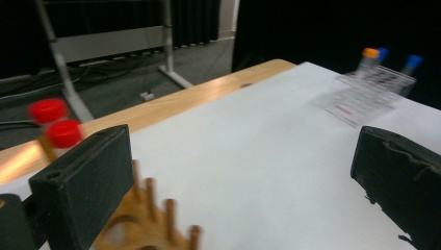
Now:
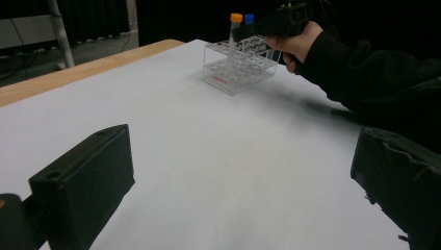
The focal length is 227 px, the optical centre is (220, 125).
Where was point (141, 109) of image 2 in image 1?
[276, 132]
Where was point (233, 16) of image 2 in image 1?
[366, 50]
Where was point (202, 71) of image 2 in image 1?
[321, 98]
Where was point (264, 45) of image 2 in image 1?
[394, 80]
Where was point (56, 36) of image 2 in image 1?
[163, 43]
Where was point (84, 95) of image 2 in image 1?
[227, 112]
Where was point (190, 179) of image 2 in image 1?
[335, 207]
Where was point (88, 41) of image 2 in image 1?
[183, 46]
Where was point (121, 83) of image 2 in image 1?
[253, 104]
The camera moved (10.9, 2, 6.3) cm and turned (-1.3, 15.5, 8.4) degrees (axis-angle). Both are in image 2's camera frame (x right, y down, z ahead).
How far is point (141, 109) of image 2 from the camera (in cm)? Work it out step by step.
In image 1: (276, 132)
Lens distortion: small
With the camera's turn undone = (276, 132) rotated by (1.3, -15.5, -8.4) degrees = (214, 123)
Shift in x = 214 − 141 = 73 px
Pixels from centre = 214 − 220 = -6 px
Depth = (focal length × move right − pixels from centre × move ahead) / shift = (227 × 10.9 − (-6) × 6.3) / 73 = (2474.3 − (-37.8)) / 73 = 2512.1 / 73 = 34.4 cm
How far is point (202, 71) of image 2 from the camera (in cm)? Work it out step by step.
In image 1: (321, 98)
Lens distortion: small
With the camera's turn undone = (321, 98) rotated by (1.3, -15.5, -8.4) degrees = (249, 86)
Shift in x = 249 − 202 = 47 px
Pixels from centre = 249 − 220 = 29 px
Depth = (focal length × move right − pixels from centre × move ahead) / shift = (227 × 10.9 − 29 × 6.3) / 47 = (2474.3 − 182.7) / 47 = 2291.6 / 47 = 48.8 cm
